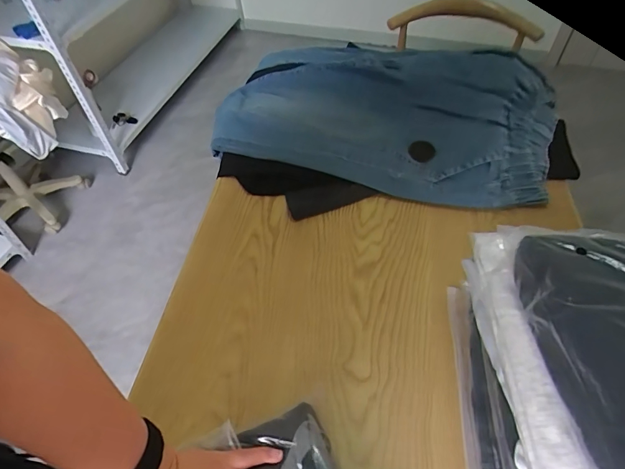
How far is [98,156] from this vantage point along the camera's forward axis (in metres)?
1.734

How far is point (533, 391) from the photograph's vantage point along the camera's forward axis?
0.312m

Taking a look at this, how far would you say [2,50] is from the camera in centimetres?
133.5

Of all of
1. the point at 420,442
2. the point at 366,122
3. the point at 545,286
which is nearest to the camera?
the point at 545,286

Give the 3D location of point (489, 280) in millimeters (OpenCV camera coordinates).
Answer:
(177, 46, 404)

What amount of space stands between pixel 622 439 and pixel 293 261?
1.373ft

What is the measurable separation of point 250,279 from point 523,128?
0.548 m

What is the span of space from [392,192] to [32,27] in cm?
137.3

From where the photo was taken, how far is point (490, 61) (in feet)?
2.649

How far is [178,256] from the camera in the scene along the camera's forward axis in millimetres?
1454

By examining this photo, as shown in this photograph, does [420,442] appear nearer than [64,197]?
Yes

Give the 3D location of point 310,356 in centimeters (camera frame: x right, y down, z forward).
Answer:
(-0.2, 15.2, 50.0)

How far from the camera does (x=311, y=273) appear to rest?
579 millimetres

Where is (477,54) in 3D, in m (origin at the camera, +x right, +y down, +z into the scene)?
(0.349, -0.382, 0.847)

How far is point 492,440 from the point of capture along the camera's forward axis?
1.357 feet

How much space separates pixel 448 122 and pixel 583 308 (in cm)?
52.1

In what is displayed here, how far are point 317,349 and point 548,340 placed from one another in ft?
0.879

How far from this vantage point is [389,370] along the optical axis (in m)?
0.490

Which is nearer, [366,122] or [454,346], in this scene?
[454,346]

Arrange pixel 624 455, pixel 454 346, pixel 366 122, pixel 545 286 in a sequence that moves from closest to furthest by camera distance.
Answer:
pixel 624 455 → pixel 545 286 → pixel 454 346 → pixel 366 122

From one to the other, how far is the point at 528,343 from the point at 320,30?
2.723 m

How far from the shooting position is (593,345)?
0.279 meters
